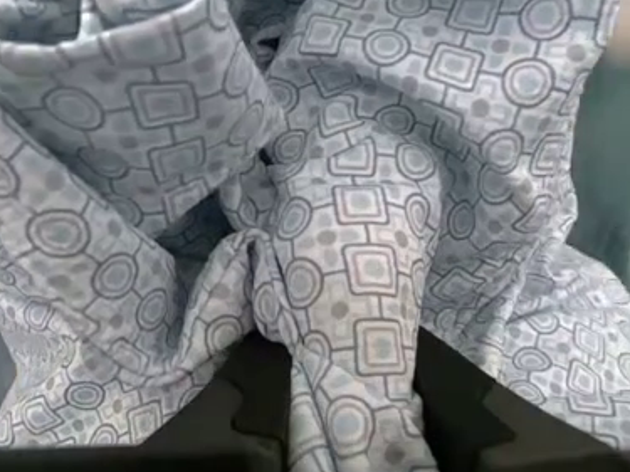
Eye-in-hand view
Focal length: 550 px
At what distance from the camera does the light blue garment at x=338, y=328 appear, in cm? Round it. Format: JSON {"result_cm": 8}
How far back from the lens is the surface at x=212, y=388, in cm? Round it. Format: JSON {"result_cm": 7}
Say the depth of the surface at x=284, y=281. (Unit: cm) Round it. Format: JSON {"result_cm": 8}
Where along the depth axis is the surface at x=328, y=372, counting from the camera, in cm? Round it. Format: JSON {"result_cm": 8}
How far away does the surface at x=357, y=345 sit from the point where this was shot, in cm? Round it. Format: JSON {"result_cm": 8}
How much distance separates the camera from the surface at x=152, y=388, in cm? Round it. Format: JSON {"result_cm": 9}
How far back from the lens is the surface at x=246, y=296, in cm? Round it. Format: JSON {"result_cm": 9}
